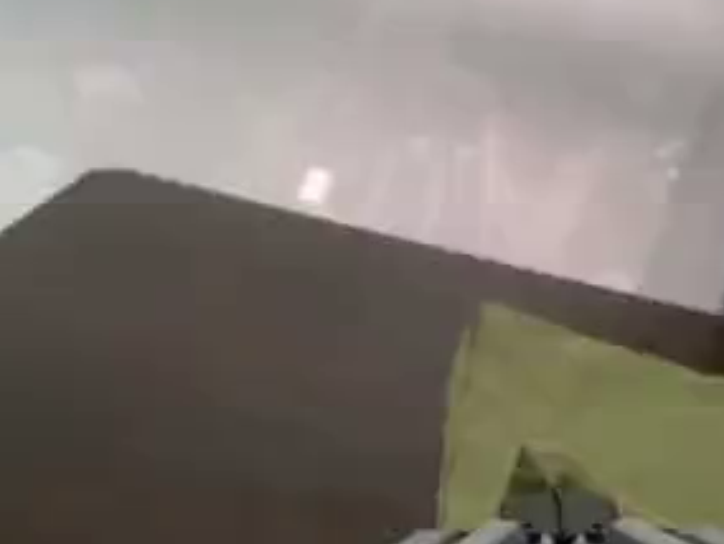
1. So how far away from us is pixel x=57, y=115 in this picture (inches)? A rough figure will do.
29
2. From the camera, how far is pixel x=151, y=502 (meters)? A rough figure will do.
0.33
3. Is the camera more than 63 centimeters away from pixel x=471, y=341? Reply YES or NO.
NO
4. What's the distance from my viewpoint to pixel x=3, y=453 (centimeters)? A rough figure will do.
34
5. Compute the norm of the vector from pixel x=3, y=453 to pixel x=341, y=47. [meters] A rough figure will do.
0.42
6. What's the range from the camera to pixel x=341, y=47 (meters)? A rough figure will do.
0.67
